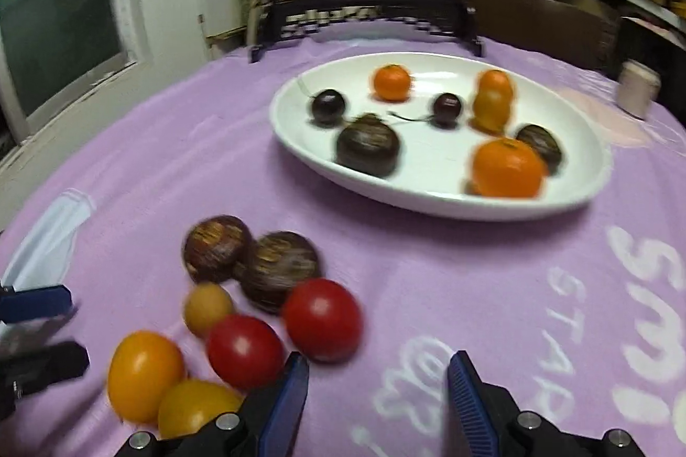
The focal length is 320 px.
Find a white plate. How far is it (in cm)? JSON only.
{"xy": [429, 177], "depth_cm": 18.9}
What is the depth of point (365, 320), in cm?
13.8
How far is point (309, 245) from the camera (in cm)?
13.8
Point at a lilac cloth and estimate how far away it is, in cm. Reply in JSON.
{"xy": [636, 312], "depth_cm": 13.8}
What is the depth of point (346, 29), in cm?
44.6
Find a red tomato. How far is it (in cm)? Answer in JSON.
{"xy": [322, 314], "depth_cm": 11.0}
